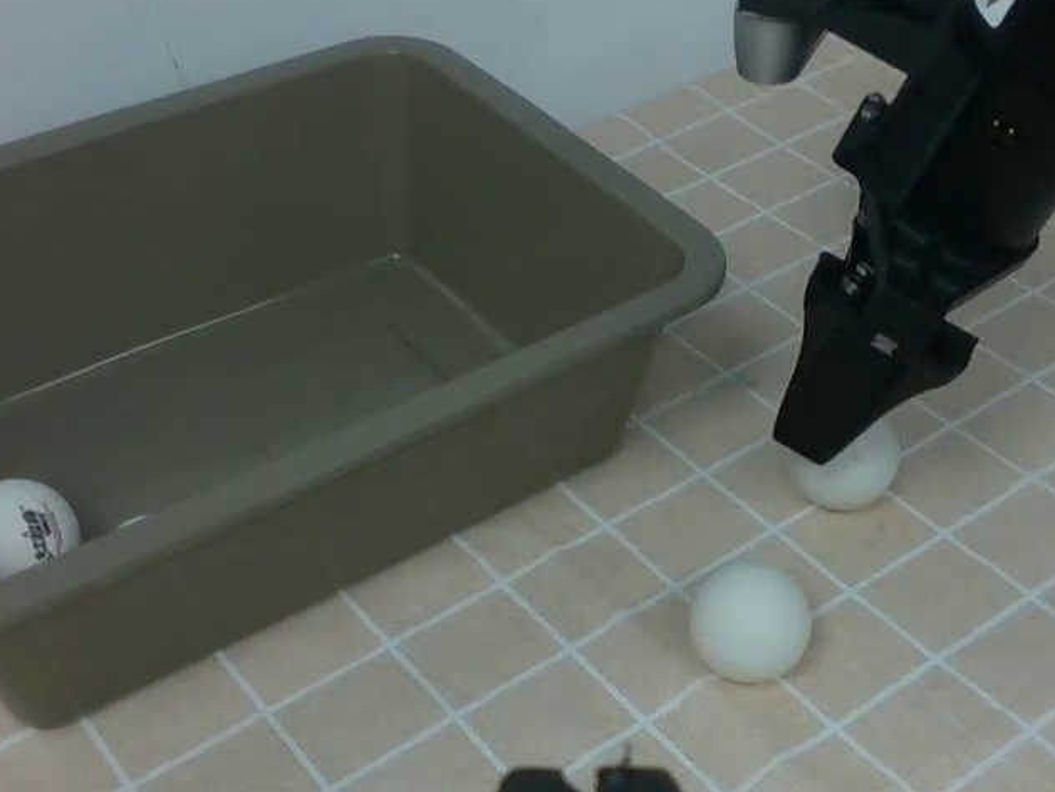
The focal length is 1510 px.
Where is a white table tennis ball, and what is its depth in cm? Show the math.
Position in the image: (745, 604)
Edges: (691, 621), (812, 621)
Apparent size = 812 - 691 = 121 px
Actual size ≈ 4.0 cm
Depth = focal length · actual size / apparent size = 1510 · 4.0 / 121 = 49.9 cm
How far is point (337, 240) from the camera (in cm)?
66.9
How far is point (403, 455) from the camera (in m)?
0.487
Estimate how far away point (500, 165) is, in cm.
61.1
